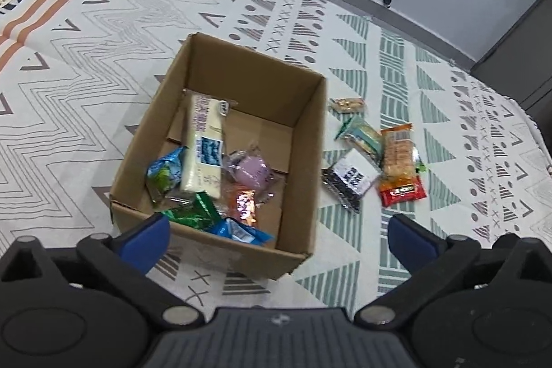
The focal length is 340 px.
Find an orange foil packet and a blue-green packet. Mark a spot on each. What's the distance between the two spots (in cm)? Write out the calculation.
Orange foil packet: at (243, 206), depth ~ 31.2 cm
Blue-green packet: at (164, 172), depth ~ 29.3 cm
Gap in the image plane ~ 7.8 cm
Depth gap = 31.2 - 29.3 = 1.9 cm
Total distance = sqrt(gap in the image plane**2 + depth gap**2) = sqrt(7.8**2 + 1.9**2) = 8.0 cm
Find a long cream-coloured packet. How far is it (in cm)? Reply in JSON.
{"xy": [204, 158], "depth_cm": 32.8}
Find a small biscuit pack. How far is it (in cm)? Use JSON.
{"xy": [346, 105], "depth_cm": 48.4}
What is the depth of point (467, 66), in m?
1.695
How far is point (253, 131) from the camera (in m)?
0.402
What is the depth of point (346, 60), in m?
0.565
